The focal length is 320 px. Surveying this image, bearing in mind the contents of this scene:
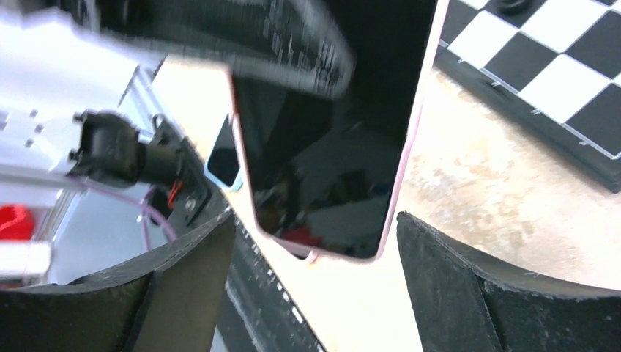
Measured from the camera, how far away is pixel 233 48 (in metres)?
0.104

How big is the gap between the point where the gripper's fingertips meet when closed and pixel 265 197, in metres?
0.035

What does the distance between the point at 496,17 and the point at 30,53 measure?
698mm

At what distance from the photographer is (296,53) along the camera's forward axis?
10.2 cm

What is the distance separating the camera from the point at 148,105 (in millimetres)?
603

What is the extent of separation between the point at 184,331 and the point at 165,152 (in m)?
0.423

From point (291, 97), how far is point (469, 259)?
85 millimetres

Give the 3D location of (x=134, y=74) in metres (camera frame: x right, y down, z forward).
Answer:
(-0.381, -0.221, 0.659)

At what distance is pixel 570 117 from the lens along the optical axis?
0.209 metres

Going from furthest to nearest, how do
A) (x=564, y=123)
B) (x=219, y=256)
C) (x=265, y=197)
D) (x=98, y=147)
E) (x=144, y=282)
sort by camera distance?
(x=98, y=147)
(x=564, y=123)
(x=265, y=197)
(x=219, y=256)
(x=144, y=282)

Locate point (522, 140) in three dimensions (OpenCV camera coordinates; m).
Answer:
(0.157, -0.030, 0.240)

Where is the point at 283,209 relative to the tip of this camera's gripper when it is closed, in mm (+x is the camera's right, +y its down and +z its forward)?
(-16, -11, 18)

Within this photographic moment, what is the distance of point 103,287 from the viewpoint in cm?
6.4

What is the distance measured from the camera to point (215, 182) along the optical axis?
1.438ft

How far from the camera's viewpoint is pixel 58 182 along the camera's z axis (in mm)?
678

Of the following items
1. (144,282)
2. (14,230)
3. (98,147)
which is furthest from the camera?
(14,230)

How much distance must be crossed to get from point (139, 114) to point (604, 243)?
695mm

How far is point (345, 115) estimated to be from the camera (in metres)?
0.123

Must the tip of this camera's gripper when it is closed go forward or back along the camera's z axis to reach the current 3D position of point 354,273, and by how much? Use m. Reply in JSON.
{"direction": "forward", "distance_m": 0.155}

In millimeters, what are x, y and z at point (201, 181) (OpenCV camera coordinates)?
(-164, 2, 455)

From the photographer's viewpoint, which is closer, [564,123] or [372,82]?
[372,82]

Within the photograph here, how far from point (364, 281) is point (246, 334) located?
16.1 cm

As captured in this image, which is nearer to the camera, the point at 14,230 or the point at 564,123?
the point at 564,123

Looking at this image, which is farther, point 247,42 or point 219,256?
point 219,256

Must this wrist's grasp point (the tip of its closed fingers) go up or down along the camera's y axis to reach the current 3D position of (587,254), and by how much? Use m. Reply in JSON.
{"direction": "down", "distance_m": 0.023}

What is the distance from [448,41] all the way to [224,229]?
0.243 meters

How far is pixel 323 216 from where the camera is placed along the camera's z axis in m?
0.160
